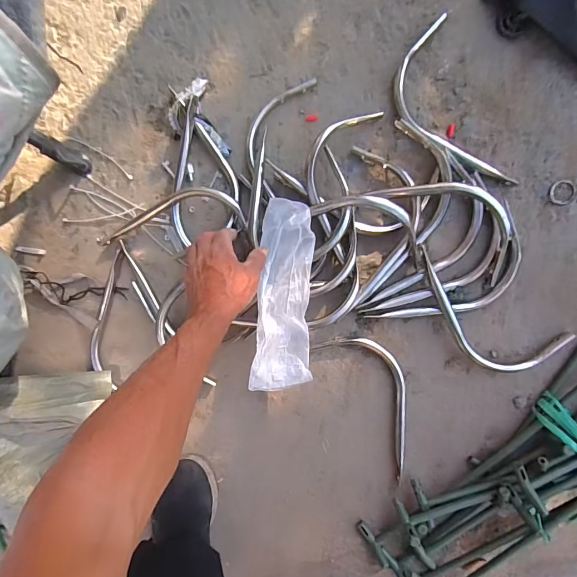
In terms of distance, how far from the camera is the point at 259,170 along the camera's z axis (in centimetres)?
58.9

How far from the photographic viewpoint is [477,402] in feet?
2.004

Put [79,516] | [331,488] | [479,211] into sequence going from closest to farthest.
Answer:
[79,516], [479,211], [331,488]

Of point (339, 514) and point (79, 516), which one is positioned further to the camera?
point (339, 514)

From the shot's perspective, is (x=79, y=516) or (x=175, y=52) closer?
(x=79, y=516)

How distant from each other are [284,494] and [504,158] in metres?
0.623

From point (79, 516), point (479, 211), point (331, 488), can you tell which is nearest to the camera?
point (79, 516)

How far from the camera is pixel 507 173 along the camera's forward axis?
584 millimetres

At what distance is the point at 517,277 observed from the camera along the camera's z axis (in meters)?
0.582

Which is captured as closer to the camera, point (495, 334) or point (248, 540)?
point (495, 334)

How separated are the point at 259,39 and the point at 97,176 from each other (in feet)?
1.092

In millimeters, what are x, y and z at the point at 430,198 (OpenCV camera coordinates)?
(207, -131, 584)

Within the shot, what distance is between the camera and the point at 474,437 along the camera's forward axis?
2.010 ft

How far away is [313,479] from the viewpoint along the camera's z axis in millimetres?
639

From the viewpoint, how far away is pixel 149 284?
0.630 meters

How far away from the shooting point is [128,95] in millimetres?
636

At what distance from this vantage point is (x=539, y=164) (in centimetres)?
58.0

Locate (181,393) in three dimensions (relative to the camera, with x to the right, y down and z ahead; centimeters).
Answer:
(-10.0, 9.8, 36.6)

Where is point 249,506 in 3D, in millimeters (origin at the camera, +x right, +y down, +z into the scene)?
(-66, 366, 655)

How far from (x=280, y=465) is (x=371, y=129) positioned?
54.8cm

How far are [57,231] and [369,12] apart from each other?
595mm

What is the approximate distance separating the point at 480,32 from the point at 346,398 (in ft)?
1.868

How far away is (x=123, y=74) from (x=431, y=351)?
2.132 ft
